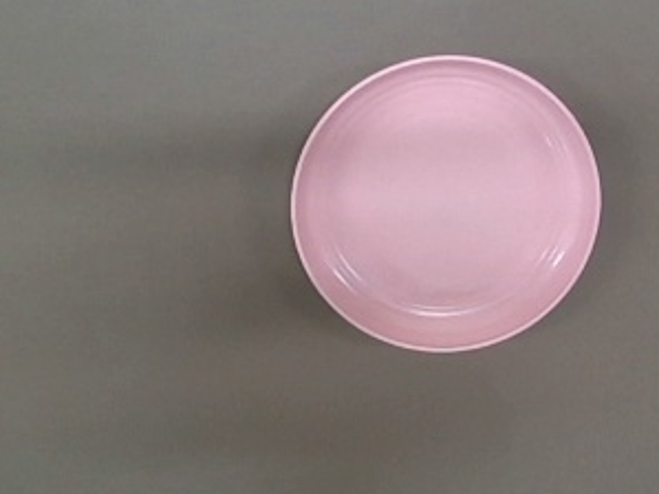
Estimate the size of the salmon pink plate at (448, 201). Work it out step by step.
Physical size: about 19.8 cm
Opposite edges: (292, 203), (600, 203)
Size in the image = 600 - 292 = 308 px
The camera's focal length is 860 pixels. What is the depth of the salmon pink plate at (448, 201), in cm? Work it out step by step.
Distance = focal length * physical size / size in the image = 860 * 19.8 / 308 = 55.3 cm
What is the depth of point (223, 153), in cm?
55.1
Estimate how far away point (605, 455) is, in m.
0.636
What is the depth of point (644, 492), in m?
0.648
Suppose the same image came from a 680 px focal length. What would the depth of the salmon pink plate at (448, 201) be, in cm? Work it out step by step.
Distance = focal length * physical size / size in the image = 680 * 19.8 / 308 = 43.7 cm
